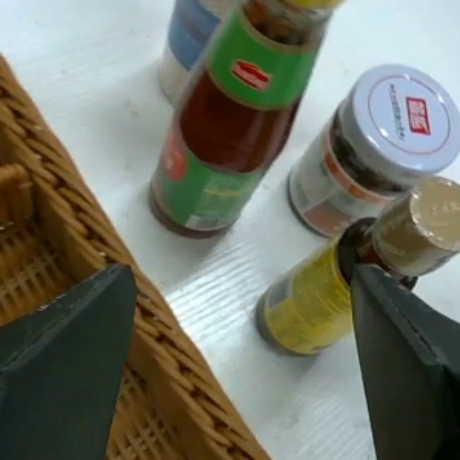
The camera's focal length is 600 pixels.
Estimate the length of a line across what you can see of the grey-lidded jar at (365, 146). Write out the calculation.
Actual size: about 10.7 cm
Edge pixels: (290, 199), (446, 92)
Size in pixels = sqrt((446 - 290)^2 + (199 - 92)^2) = 189 px
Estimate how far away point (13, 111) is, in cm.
27.0
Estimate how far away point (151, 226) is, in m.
0.333
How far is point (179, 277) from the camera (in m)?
0.326
